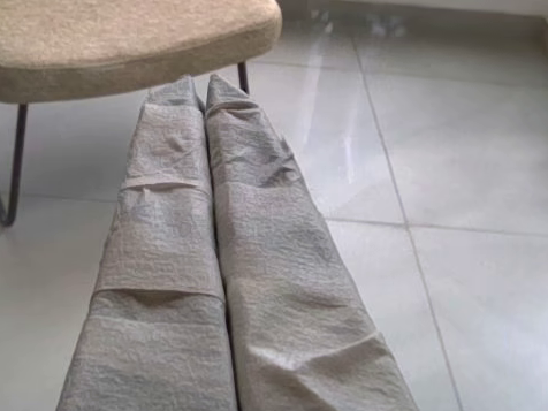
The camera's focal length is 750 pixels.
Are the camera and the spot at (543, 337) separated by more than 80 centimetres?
yep
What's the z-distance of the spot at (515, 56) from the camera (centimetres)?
Maybe 223.5 centimetres.
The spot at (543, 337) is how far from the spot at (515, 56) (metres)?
It's about 0.965 metres.
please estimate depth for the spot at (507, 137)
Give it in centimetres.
197.5 centimetres from the camera.
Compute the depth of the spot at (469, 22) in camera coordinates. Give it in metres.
About 2.299 metres.
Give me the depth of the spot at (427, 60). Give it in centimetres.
Somewhere near 215.6 centimetres.
